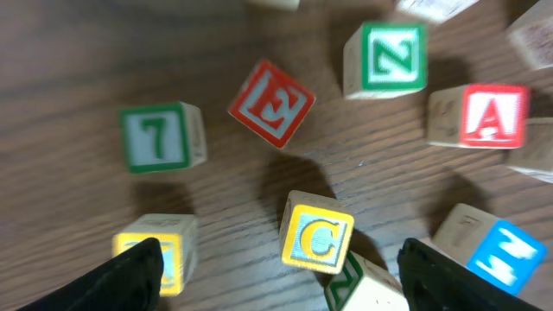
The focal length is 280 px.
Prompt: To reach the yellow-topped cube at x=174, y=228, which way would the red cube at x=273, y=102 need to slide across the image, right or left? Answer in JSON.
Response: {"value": "left"}

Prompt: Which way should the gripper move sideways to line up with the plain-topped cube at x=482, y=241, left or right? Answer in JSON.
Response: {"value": "right"}

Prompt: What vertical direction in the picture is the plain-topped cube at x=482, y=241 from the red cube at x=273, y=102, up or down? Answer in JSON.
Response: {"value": "down"}

